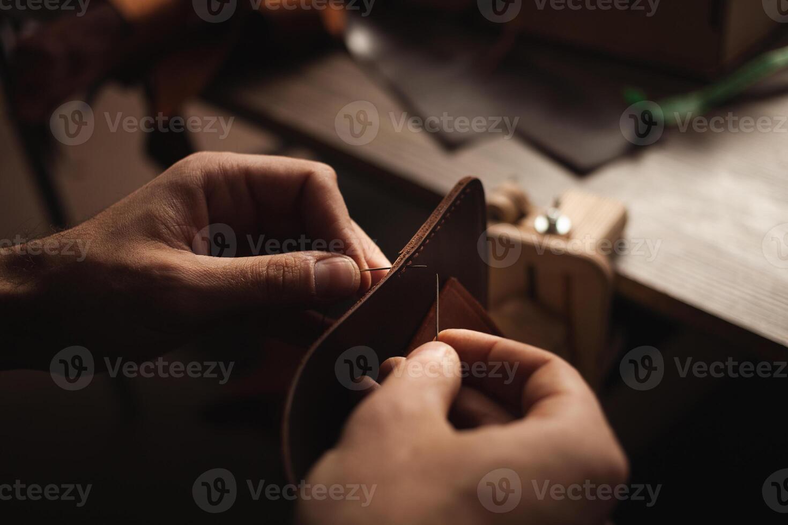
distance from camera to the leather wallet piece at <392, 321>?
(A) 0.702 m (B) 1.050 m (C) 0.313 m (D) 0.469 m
(C)
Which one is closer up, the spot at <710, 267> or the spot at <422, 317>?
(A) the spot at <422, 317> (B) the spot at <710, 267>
(A)
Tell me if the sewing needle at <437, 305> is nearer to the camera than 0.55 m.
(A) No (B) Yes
(B)
